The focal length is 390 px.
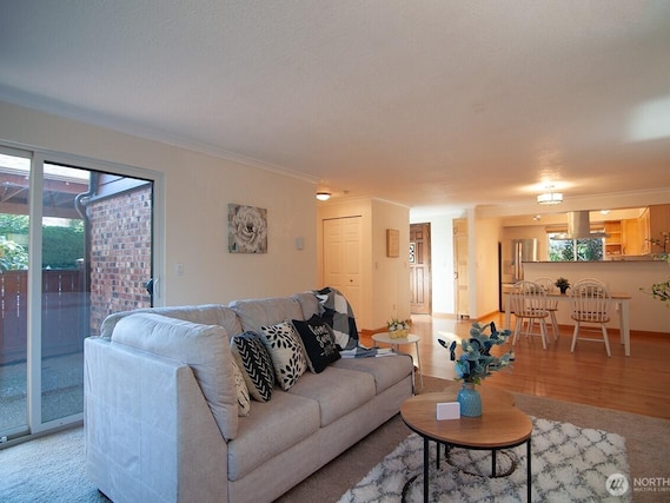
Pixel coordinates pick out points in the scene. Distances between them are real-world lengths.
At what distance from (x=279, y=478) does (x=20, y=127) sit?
282cm

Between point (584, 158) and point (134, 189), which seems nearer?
point (134, 189)

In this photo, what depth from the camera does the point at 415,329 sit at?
6.93m

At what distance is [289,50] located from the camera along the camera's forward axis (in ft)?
6.71

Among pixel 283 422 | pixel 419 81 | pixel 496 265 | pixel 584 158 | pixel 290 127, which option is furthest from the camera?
pixel 496 265

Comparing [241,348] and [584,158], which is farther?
[584,158]

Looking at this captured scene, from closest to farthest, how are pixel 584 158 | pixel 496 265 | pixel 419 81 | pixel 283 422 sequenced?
pixel 283 422 → pixel 419 81 → pixel 584 158 → pixel 496 265

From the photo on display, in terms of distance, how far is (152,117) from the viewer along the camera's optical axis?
3014 mm

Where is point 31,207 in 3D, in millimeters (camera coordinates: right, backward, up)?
(-2173, -2790, 312)

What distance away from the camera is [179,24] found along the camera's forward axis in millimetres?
1830

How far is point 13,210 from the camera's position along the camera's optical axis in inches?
109

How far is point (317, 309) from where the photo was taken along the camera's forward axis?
3.30 metres

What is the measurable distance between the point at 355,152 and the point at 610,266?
5.40 meters

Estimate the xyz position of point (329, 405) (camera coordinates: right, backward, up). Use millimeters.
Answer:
(-34, -2247, -898)

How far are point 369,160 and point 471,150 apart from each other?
107 centimetres

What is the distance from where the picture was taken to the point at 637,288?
635 centimetres

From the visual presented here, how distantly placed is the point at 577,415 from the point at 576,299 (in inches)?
102

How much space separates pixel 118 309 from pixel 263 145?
1.95m

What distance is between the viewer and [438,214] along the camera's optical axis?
27.7 ft

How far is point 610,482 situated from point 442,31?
2.54m

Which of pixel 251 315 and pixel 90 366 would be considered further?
pixel 251 315

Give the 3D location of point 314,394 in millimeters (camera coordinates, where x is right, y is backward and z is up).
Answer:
(-119, -2293, -846)

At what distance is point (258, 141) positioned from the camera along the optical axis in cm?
361
